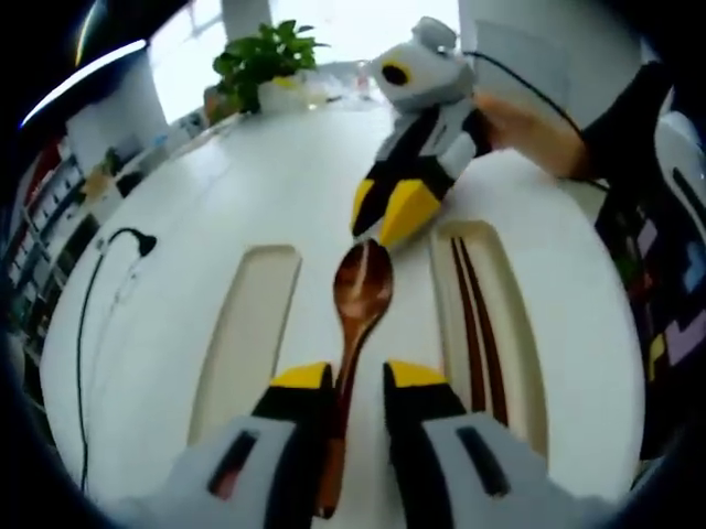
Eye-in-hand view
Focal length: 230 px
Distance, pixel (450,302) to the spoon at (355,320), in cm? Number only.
6.5
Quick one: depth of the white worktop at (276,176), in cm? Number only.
29.2
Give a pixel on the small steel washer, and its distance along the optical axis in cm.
small steel washer not found
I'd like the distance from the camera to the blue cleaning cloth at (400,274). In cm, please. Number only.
blue cleaning cloth not found
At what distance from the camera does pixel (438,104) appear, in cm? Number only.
15.2
